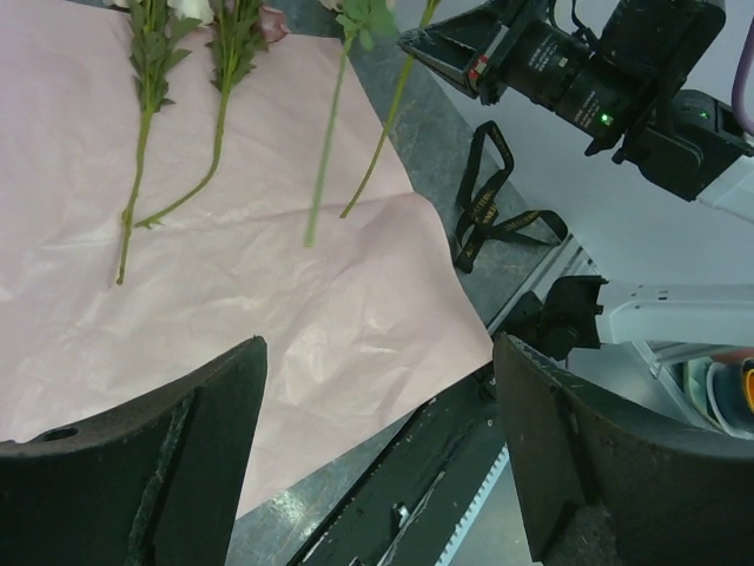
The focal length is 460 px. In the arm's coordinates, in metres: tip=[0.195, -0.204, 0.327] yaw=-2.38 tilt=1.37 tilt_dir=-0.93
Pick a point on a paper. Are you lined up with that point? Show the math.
Paper: at (236, 271)
Spot straight below the gripper: (192, 448)
Error right in the image ≈ 0.013 m
Error up in the image ≈ 0.174 m
Image right, in the arm's axes = (cos(yaw), sin(yaw)) = (cos(-2.38), sin(-2.38)) = (-0.724, -0.690)
Image up, in the arm's axes = (-sin(yaw), cos(yaw)) = (0.690, -0.724)
Move = error right × image right + error up × image up = 0.013 × (-0.724, -0.690) + 0.174 × (0.690, -0.724) = (0.111, -0.135) m
Goal = tip + move = (0.195, -0.204) + (0.111, -0.135) = (0.306, -0.339) m
Distance to move = √(0.111² + (-0.135)²) = 0.175 m
Lined up (within 0.02 m)? 0.175 ≥ 0.02, so no
